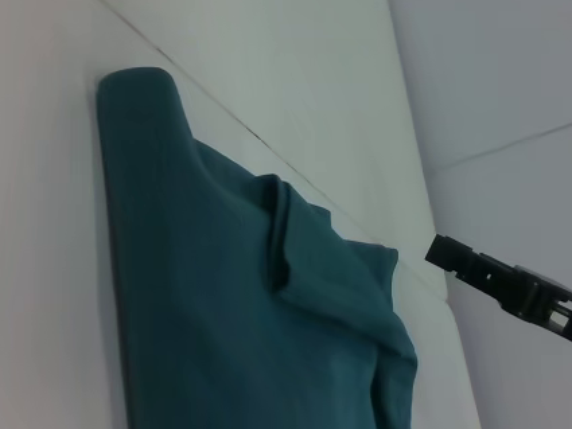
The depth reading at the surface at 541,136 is 100 centimeters.
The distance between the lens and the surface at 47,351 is 31 centimeters.
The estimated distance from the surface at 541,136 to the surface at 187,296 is 73 centimeters.
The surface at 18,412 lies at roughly 29 centimeters from the camera.
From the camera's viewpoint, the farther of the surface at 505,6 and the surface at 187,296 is the surface at 505,6.
